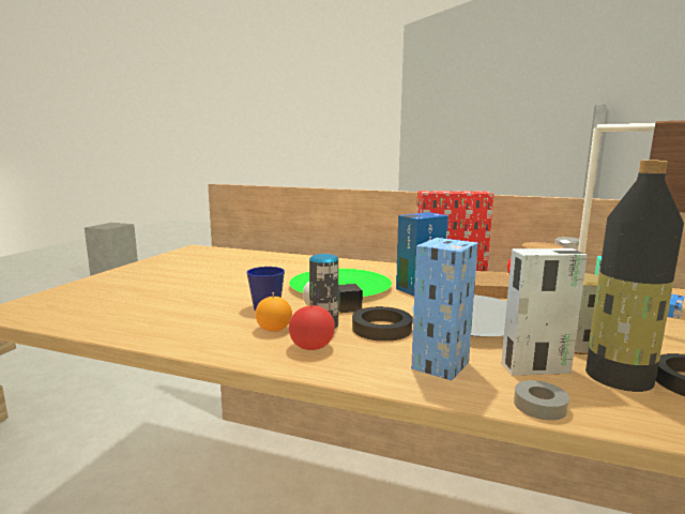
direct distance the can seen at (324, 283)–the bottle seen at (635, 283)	46.3 centimetres
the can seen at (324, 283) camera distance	81.2 centimetres
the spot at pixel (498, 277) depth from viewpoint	108.2 centimetres
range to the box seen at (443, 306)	64.9 centimetres
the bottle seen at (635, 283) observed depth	60.9 centimetres
